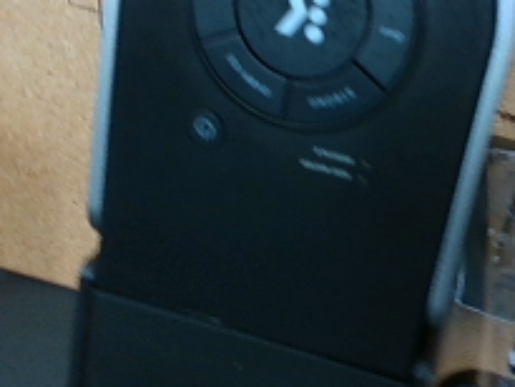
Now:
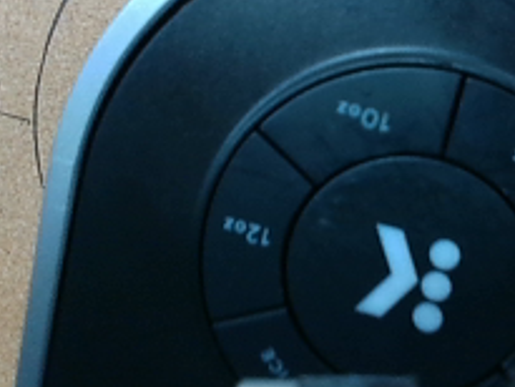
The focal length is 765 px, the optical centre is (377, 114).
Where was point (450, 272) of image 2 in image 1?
[324, 7]
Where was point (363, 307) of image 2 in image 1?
[280, 29]
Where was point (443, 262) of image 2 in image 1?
[318, 0]
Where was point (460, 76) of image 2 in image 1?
out of view
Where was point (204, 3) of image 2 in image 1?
out of view
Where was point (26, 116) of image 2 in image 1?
[92, 7]
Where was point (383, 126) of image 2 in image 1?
out of view
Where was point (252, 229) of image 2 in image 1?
out of view
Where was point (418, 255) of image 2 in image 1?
out of view
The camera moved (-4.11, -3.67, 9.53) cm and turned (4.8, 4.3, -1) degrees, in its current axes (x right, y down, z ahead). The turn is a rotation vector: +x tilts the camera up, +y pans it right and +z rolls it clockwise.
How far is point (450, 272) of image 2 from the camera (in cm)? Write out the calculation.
Same point in image 1: (324, 7)
Lens distortion: small
Without the rotation = (324, 7) rotated by (-4.8, -4.3, 1) degrees = (268, 70)
Disparity in y = 70 − 272 = -202 px
Pixels from centre = 70 − 114 = -44 px
Depth = (focal length × move down − pixels from centre × move ahead) ÷ disparity = (765 × (-3.67) − (-44) × 9.53) ÷ (-202) = (-2807.55 − (-419.32)) ÷ (-202) = -2388.23 ÷ (-202) = 11.8 cm
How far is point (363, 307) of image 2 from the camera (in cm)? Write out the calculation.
Same point in image 1: (280, 29)
Lens distortion: small
Without the rotation = (280, 29) rotated by (-4.8, -4.3, 1) degrees = (223, 91)
Disparity in y = 91 − 307 = -216 px
Pixels from centre = 91 − 114 = -23 px
Depth = (focal length × move down − pixels from centre × move ahead) ÷ disparity = (765 × (-3.67) − (-23) × 9.53) ÷ (-216) = (-2807.55 − (-219.19)) ÷ (-216) = -2588.36 ÷ (-216) = 12.0 cm
